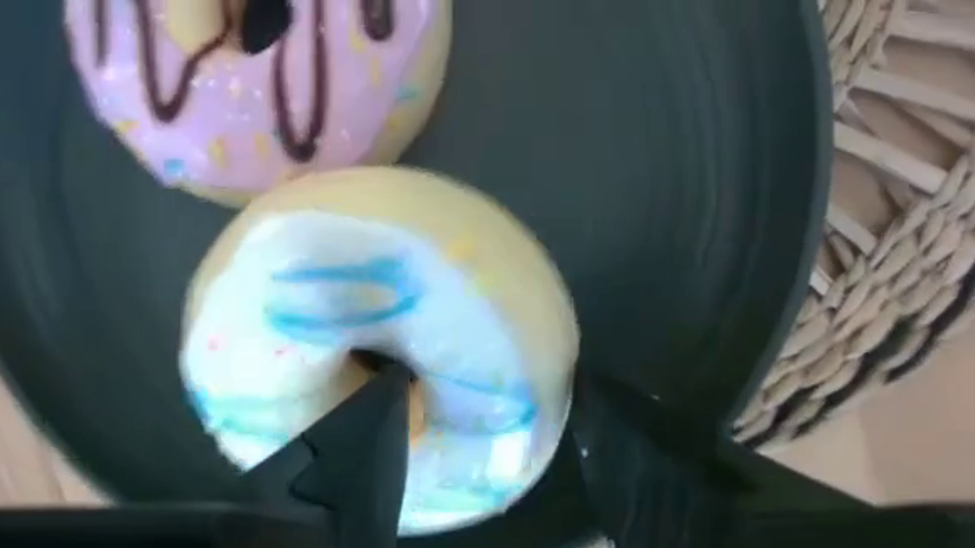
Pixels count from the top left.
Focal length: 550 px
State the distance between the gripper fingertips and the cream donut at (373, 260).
4 cm
